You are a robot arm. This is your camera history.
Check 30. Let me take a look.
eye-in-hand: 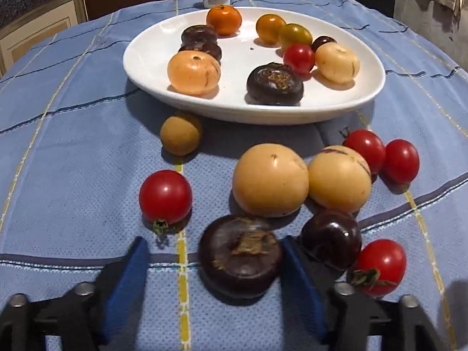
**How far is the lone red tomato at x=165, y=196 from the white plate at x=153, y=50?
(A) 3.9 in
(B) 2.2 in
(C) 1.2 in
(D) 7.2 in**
(D) 7.2 in

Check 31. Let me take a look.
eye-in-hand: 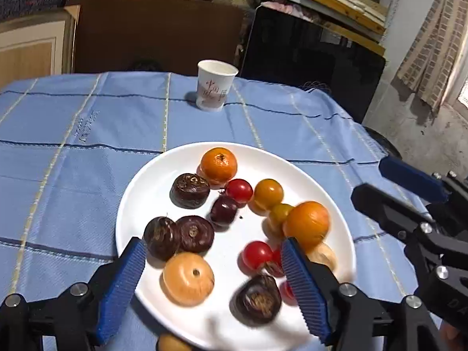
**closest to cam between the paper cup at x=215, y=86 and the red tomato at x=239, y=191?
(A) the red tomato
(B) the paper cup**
(A) the red tomato

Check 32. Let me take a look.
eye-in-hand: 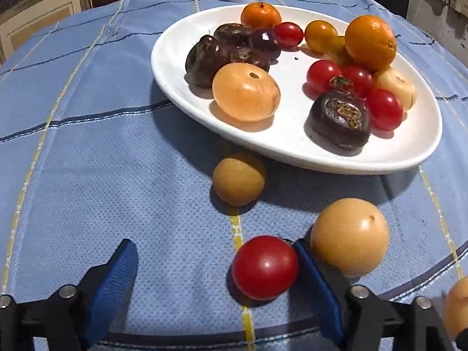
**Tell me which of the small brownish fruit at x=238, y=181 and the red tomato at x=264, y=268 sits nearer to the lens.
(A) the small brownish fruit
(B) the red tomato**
(B) the red tomato

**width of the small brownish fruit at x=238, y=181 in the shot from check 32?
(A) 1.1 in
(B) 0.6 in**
(A) 1.1 in

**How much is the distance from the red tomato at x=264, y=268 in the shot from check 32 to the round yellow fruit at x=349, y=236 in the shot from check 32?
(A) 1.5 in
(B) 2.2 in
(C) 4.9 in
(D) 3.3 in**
(A) 1.5 in

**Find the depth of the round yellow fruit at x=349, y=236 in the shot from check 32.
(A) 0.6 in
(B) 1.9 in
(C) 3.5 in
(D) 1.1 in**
(C) 3.5 in

